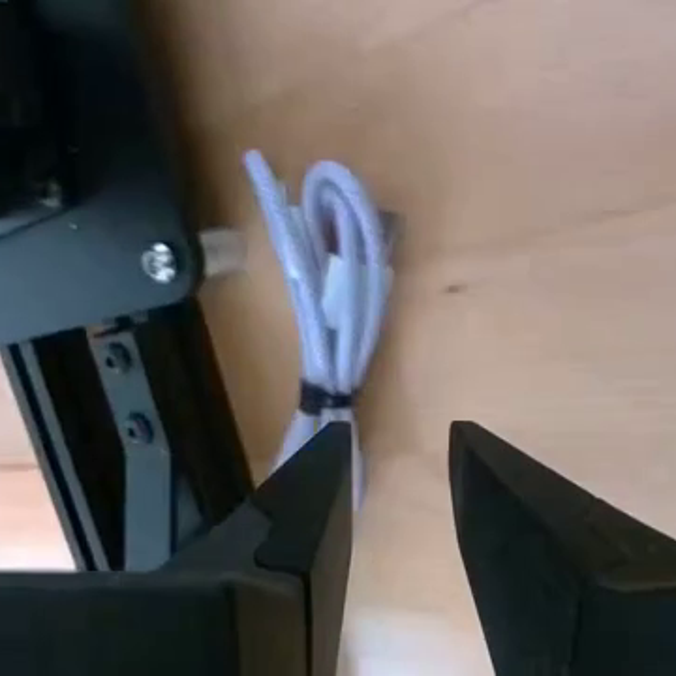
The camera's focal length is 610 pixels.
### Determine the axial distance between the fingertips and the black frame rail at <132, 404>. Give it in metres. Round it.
0.06 m.

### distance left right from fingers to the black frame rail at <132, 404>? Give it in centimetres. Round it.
Left: 7 cm.

